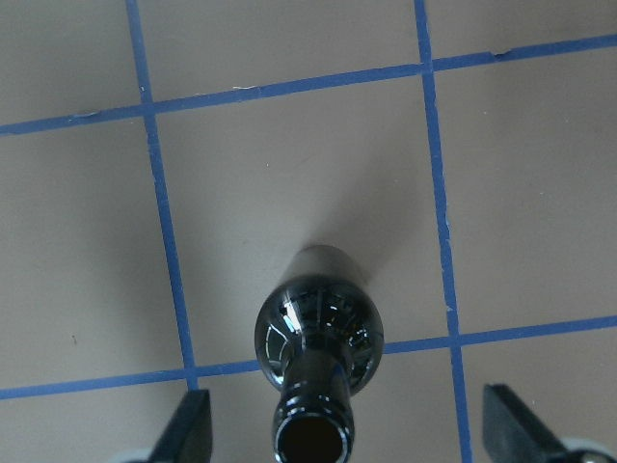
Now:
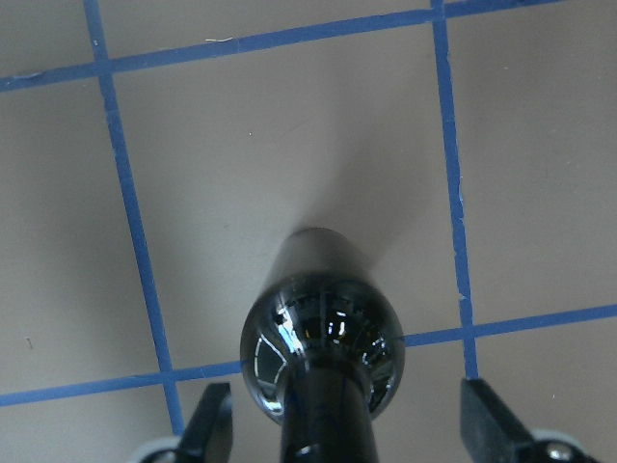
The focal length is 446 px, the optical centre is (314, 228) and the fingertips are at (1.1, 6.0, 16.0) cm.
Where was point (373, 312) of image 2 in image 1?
[360, 309]
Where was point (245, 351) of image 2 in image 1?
[258, 340]
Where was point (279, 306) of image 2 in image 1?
[285, 300]
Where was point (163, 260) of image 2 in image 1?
[191, 271]
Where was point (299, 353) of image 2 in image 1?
[298, 332]
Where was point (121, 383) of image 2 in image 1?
[151, 377]
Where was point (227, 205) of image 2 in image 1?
[246, 225]
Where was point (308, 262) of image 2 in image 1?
[311, 269]
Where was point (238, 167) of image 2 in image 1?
[257, 192]
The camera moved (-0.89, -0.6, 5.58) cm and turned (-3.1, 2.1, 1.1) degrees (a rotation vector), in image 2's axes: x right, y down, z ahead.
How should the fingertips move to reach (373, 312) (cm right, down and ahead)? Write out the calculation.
Match in image 1: (360, 309)
Lens distortion: small
With the camera's turn undone = (360, 309) rotated by (3.1, -2.1, -1.1) degrees = (345, 283)
Parallax in y = 283 − 312 = -29 px
Pixels from centre = 283 − 228 = 55 px
Depth = (focal length × move down − pixels from centre × move ahead) ÷ parallax = (446 × (-0.6) − 55 × 5.58) ÷ (-29) = (-267.6 − 306.9) ÷ (-29) = -574.5 ÷ (-29) = 19.8 cm
Right of the camera = (x − centre x) × depth ÷ focal length = (373 − 314) × 19.8 ÷ 446 = 2.6 cm
Down from the camera = (y − centre y) × depth ÷ focal length = (312 − 228) × 19.8 ÷ 446 = 3.7 cm
Offset = (right, down, depth) − fingertips = (2.6, 3.7, 19.8) − (1.1, 6.0, 16.0) = (1.5, -2.3, 3.8) cm
Between the fingers? no
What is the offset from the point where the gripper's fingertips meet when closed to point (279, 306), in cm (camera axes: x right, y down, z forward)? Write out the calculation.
Match in image 1: (285, 300)
Lens distortion: small
With the camera's turn undone = (285, 300) rotated by (3.1, -2.1, -1.1) degrees = (270, 276)
Parallax in y = 276 − 306 = -30 px
Pixels from centre = 276 − 228 = 48 px
Depth = (focal length × move down − pixels from centre × move ahead) ÷ parallax = (446 × (-0.6) − 48 × 5.58) ÷ (-30) = (-267.6 − 267.84) ÷ (-30) = -535.44 ÷ (-30) = 17.8 cm
Right of the camera = (x − centre x) × depth ÷ focal length = (279 − 314) × 17.8 ÷ 446 = -1.4 cm
Down from the camera = (y − centre y) × depth ÷ focal length = (306 − 228) × 17.8 ÷ 446 = 3.1 cm
Offset = (right, down, depth) − fingertips = (-1.4, 3.1, 17.8) − (1.1, 6.0, 16.0) = (-2.5, -2.9, 1.8) cm
Between the fingers? no
